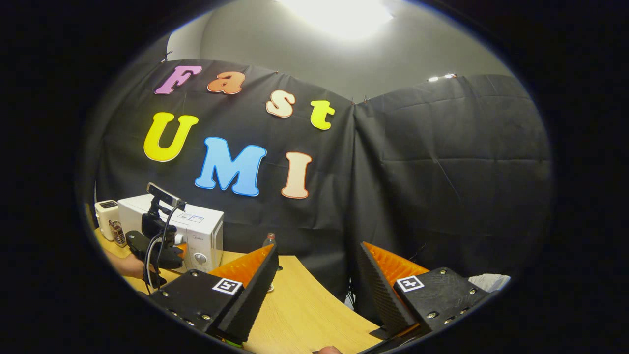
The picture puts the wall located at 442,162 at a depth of 536 mm.
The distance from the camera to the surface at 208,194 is 648 mm.
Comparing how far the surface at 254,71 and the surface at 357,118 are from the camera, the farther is the surface at 357,118.
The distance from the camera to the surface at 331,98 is 1052 mm.
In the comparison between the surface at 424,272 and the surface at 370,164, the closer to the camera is the surface at 424,272.
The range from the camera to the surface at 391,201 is 763 mm.
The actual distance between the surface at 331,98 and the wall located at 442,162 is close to 917 mm.
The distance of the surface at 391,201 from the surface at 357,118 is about 712 mm.
